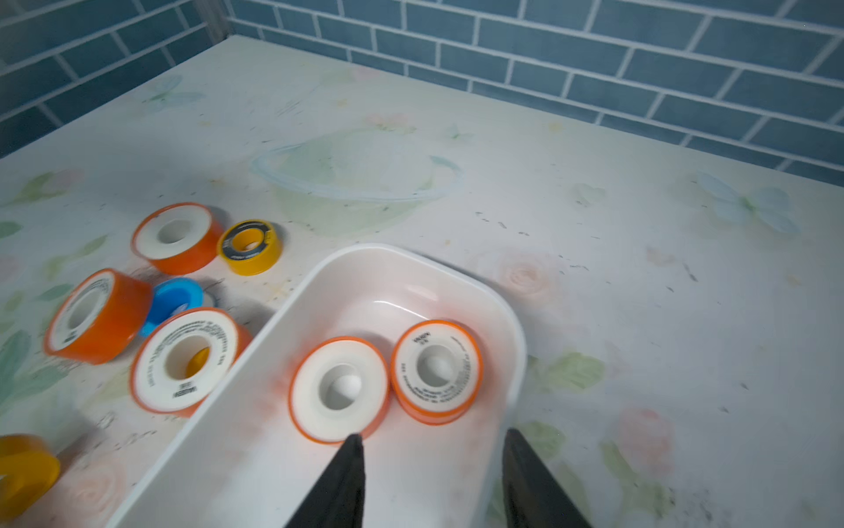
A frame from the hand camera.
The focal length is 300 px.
Slicing the image top to bottom at a point between the white-faced orange spool at (438, 361) and the yellow spool at (250, 244), would the yellow spool at (250, 244) be in the right or left half?
A. left
B. right

A

If rows were numbered upward starting from the bottom edge, which of the yellow spool at (250, 244) or the white-faced orange spool at (438, 361) would be in a lower-numbered row?
A. the white-faced orange spool
B. the yellow spool

A

If the arm must stay on the far side of the white-faced orange spool at (438, 361) from the yellow spool at (250, 244), which side of the white-faced orange spool at (438, 361) should it be on, left or right?
A. right
B. left

A

